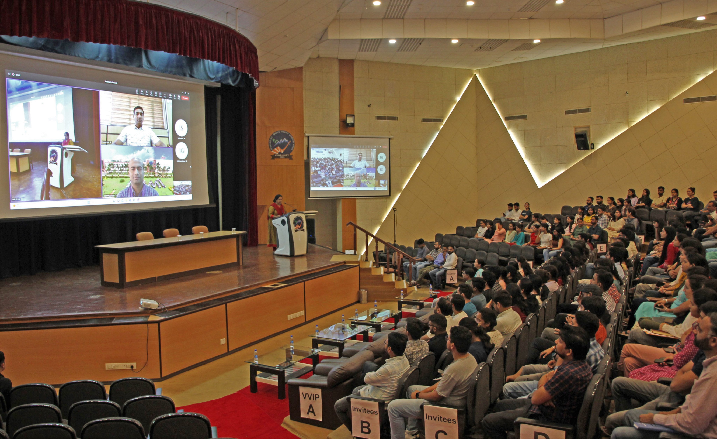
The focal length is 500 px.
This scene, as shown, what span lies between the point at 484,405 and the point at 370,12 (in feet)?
27.3

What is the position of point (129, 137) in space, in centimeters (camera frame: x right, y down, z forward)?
(-342, -123, 749)

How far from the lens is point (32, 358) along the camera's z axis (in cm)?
500

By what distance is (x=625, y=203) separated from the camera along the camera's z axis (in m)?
9.96

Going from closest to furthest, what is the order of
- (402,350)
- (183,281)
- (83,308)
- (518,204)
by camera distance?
(402,350) < (83,308) < (183,281) < (518,204)

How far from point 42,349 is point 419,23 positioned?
8.66m

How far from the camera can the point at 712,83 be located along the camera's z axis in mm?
10250

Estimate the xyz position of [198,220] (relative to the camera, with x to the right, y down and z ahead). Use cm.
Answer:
(-330, 2, 1034)

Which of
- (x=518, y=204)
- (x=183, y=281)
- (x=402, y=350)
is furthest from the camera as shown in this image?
(x=518, y=204)

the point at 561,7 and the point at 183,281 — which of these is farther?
the point at 561,7

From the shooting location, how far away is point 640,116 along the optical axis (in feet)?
36.9

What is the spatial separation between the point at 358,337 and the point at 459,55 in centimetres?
854

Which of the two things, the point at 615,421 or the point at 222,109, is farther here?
the point at 222,109

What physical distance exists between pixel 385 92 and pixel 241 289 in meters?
7.83

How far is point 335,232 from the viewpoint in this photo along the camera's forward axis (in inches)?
500

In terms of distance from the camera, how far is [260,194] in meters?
11.2

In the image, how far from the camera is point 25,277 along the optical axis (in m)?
7.49

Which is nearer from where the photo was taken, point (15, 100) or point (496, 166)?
point (15, 100)

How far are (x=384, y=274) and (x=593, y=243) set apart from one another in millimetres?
3572

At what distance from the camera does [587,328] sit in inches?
121

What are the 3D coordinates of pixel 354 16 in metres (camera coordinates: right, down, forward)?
(-0.09, -4.01, 9.95)

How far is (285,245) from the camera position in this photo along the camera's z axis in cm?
912

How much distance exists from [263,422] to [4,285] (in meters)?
4.85
